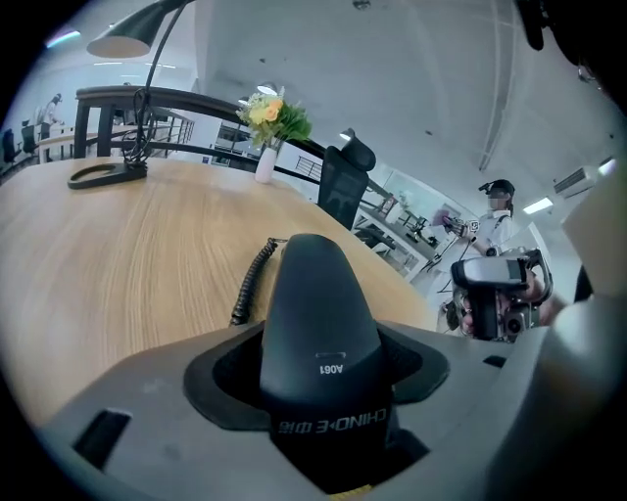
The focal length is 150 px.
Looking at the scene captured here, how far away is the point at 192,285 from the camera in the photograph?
11.8cm

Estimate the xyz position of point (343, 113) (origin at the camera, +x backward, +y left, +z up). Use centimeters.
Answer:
(-362.1, -86.9, 430.4)

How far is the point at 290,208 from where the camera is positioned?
0.398 meters

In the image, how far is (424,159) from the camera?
315.4 centimetres

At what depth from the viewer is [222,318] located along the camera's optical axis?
11.1 cm

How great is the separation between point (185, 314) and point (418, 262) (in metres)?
1.175

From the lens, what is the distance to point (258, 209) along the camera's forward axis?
12.21 inches

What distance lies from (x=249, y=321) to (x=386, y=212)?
1.445m

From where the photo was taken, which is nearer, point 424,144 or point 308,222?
point 308,222

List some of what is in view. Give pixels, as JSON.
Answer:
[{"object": "handset", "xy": [319, 332]}, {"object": "coiled cord", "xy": [251, 282]}, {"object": "person", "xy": [499, 231]}]

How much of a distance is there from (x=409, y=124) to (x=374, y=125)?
1.071 m

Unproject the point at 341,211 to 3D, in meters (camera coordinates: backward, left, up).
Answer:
(-0.905, -0.162, 0.238)

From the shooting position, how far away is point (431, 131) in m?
2.463

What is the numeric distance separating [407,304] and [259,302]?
0.270 m

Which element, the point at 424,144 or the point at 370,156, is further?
the point at 424,144

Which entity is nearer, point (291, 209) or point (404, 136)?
point (291, 209)

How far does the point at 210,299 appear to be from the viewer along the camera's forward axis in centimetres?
11.8

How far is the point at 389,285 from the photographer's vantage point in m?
0.291
